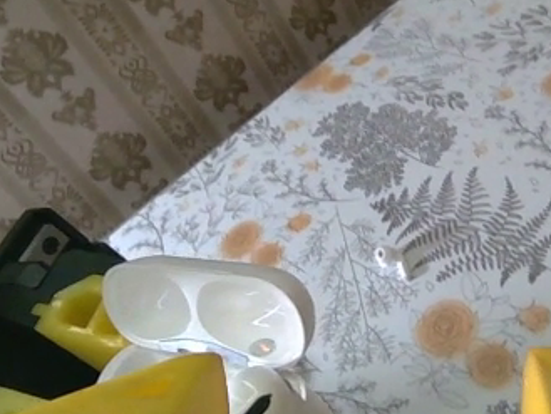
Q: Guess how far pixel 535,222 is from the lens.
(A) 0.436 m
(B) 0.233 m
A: A
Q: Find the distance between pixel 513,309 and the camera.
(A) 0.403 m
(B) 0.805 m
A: A
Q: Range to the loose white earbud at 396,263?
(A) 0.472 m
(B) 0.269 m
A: A
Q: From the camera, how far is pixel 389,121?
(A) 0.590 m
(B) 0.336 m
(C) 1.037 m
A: A
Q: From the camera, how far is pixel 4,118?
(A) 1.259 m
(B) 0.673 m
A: B
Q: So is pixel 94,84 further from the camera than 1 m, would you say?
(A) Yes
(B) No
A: B
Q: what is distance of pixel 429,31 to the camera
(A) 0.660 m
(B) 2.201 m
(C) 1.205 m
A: A
